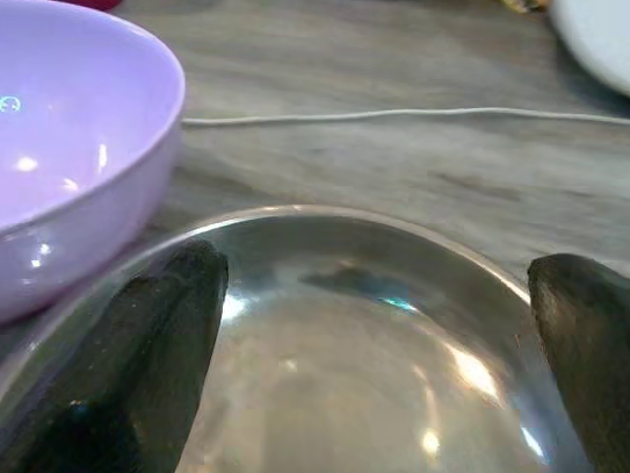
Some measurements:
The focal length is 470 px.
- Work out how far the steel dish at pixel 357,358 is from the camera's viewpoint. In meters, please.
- 0.151 meters
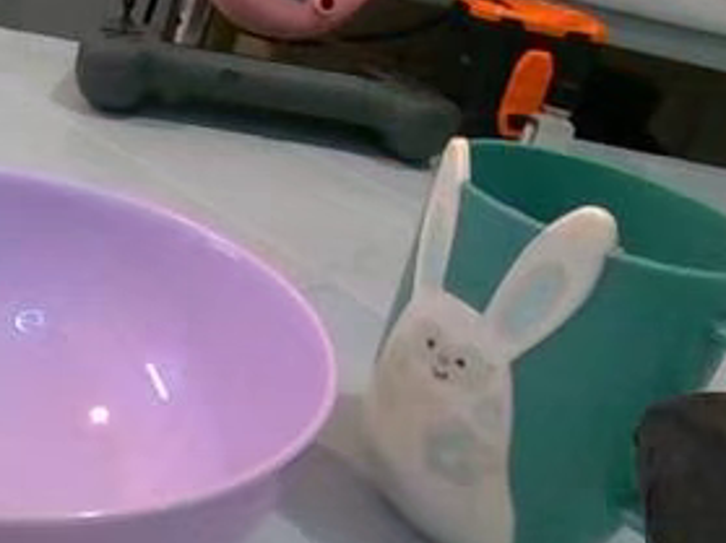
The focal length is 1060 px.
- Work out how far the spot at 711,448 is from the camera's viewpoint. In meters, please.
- 0.094 meters
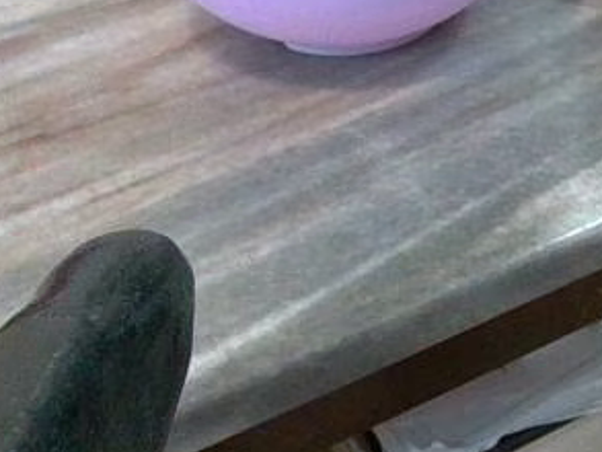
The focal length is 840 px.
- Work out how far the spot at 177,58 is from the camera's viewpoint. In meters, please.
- 0.287 meters
